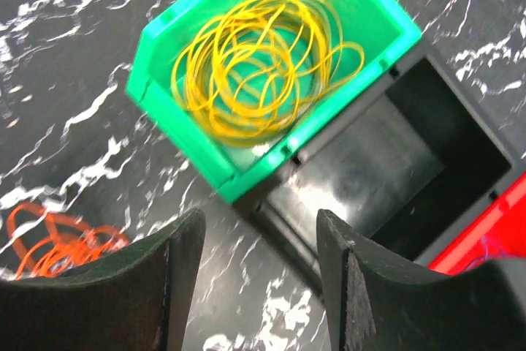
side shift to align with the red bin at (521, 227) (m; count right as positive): +0.212
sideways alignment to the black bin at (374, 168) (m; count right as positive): +0.100
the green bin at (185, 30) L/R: left
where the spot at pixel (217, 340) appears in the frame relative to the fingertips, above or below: below
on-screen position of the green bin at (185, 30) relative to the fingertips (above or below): above
